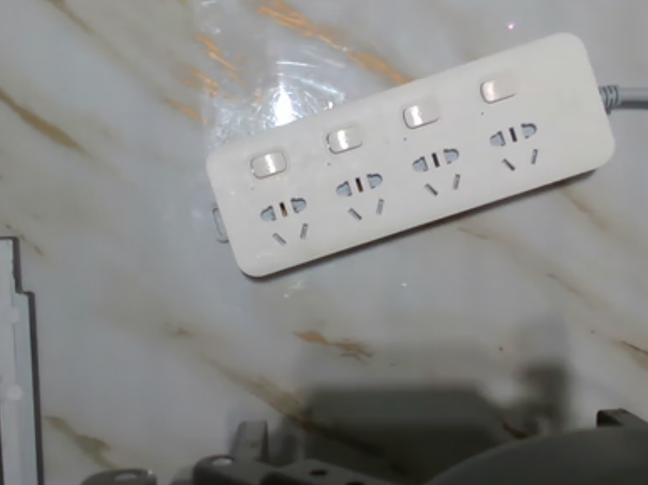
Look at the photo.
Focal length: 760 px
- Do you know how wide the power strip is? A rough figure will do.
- approx. 71 mm
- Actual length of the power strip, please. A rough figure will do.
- approx. 206 mm
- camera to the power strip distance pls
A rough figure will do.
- approx. 397 mm
